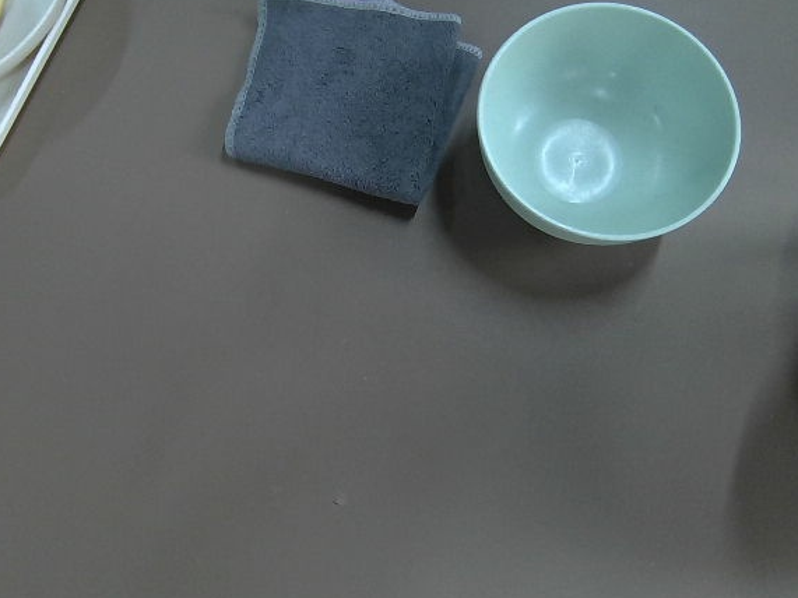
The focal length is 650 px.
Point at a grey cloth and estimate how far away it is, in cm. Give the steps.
Pixel: (345, 94)
Edges: (250, 57), (454, 122)
Size in the image = sqrt((454 - 250)^2 + (122 - 57)^2) = 214 px
Actual size ≈ 13.1 cm
Depth = focal length * actual size / size in the image = 650 * 13.1 / 214 = 39.8 cm
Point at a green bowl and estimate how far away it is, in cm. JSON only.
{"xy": [607, 123], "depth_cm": 37.4}
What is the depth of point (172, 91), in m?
0.400
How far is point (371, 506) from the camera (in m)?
0.344
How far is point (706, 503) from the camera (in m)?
0.341
